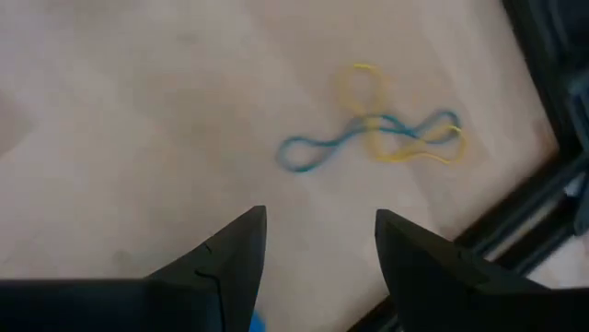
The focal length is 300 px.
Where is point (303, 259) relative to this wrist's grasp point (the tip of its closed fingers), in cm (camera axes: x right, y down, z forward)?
(-0.5, 5.6, 13.3)

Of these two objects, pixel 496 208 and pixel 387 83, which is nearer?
pixel 387 83

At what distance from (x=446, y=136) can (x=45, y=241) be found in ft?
0.989

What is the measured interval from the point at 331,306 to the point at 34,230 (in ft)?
0.746

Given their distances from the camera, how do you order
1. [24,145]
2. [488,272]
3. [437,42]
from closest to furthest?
[488,272], [24,145], [437,42]

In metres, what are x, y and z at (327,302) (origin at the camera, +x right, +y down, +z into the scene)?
(0.027, 0.117, 0.259)

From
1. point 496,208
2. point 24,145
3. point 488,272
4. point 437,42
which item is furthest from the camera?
point 496,208

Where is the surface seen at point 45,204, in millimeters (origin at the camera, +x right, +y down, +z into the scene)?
(-160, 23, 189)

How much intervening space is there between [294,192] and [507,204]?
7.96 inches

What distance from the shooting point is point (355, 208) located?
241 millimetres

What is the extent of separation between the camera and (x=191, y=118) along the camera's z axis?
0.642 feet

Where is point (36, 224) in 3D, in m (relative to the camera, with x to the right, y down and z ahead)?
(-0.168, 0.037, 0.191)

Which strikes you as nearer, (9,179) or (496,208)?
(9,179)

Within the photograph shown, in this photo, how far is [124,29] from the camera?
175mm

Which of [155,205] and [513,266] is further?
[513,266]

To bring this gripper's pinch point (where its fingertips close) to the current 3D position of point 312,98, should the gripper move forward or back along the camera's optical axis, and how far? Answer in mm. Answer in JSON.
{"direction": "forward", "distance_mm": 101}

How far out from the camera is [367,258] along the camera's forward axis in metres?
0.256

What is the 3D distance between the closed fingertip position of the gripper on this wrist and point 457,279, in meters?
0.053

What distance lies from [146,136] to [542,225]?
13.54 inches

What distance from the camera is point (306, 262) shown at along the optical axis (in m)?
0.243

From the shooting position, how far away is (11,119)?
0.569 feet

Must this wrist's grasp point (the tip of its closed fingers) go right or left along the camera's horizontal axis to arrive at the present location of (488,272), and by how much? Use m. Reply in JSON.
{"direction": "right", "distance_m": 0.031}

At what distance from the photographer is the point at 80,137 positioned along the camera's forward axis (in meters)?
0.184

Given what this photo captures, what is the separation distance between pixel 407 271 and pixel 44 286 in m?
0.079

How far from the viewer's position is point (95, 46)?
0.569ft

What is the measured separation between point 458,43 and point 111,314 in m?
0.264

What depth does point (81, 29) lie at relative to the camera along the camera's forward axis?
17.0 centimetres
